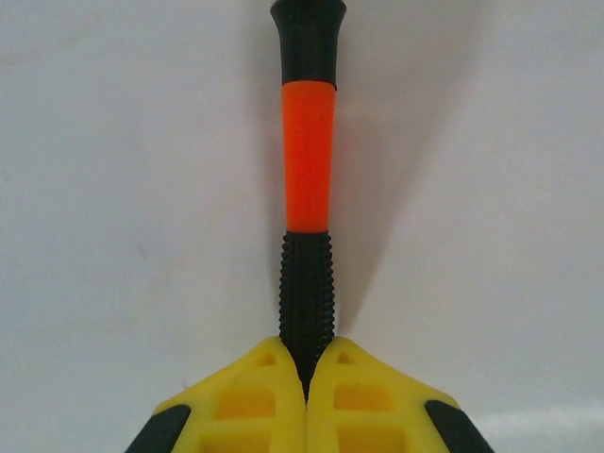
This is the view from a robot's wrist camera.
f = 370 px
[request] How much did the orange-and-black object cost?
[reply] The photo doesn't show what it cost, so I can't tell.
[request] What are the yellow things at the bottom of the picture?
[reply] Gripper fingers
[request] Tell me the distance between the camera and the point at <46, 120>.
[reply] 3.7 inches
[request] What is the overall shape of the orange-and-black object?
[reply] Long and thin, flared at the top end
